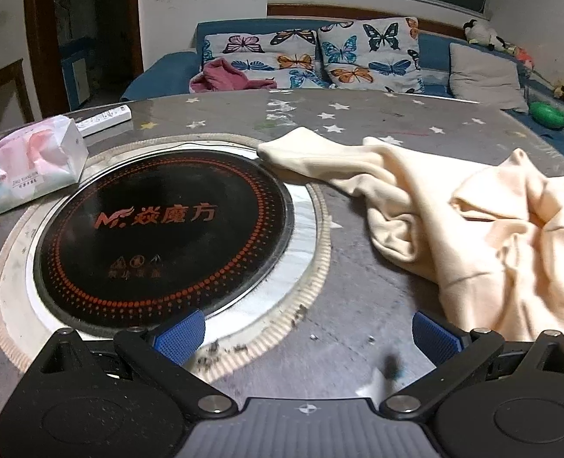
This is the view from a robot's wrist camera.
In the actual world, the spot at pixel x=185, y=156 is how far from the spot at pixel x=153, y=40?
Options: 26.5 inches | 69.7 inches | 43.0 inches | 16.4 inches
Answer: 69.7 inches
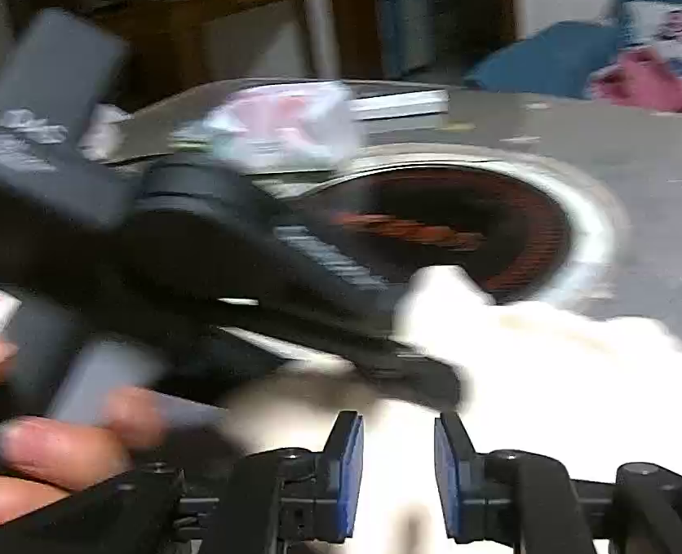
In the actual world, the spot at pixel x=451, y=45 is how far from the spot at pixel x=296, y=509?
Options: 85.2 inches | 158.7 inches | 295.6 inches | 45.7 inches
Answer: 158.7 inches
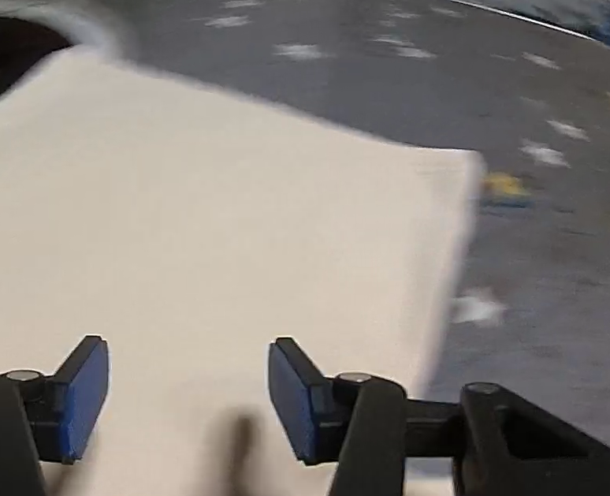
In the actual world, the spot at pixel x=286, y=16 is how far from the spot at pixel x=413, y=178?
Options: 18.6 inches | 9.3 inches
Answer: 9.3 inches
